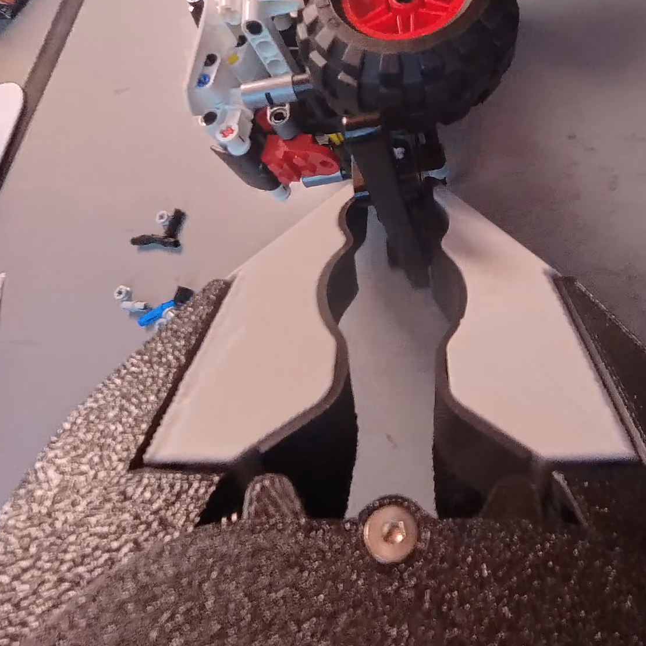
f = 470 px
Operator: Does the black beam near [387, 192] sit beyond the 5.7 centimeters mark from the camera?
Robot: Yes.
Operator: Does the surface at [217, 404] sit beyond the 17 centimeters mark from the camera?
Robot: No.
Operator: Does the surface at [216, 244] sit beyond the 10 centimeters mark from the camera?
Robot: Yes.
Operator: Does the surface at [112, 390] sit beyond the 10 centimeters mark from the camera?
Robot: No.
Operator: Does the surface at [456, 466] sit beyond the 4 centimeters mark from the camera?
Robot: Yes.
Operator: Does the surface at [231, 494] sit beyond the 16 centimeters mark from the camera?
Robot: No.
